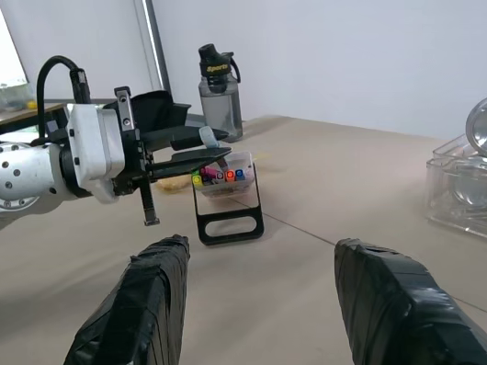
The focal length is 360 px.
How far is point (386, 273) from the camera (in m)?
0.073
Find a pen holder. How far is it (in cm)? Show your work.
Location: (232, 179)
Opposite edges: (222, 166), (233, 241)
Size in pixels = √((233 − 222)² + (241 − 166)²) = 76 px
Physical size ≈ 8.6 cm
Depth = focal length × physical size / size in pixels = 360 × 8.6 / 76 = 40.7 cm
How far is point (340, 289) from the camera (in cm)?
9.7
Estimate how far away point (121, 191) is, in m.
0.314
